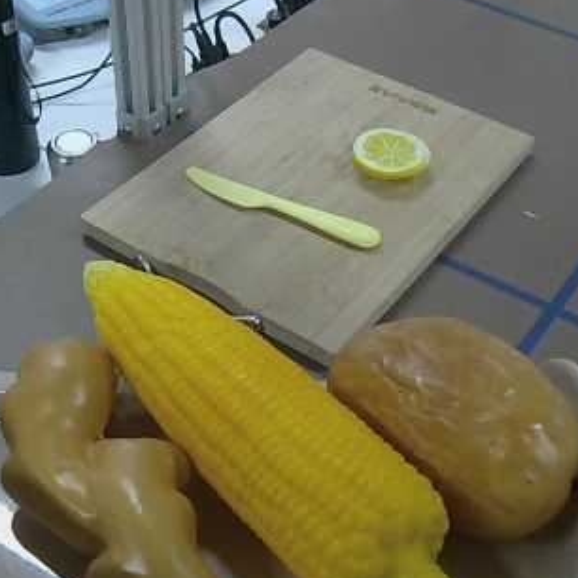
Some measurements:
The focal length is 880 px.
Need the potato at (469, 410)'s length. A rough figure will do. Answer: About 7 centimetres.
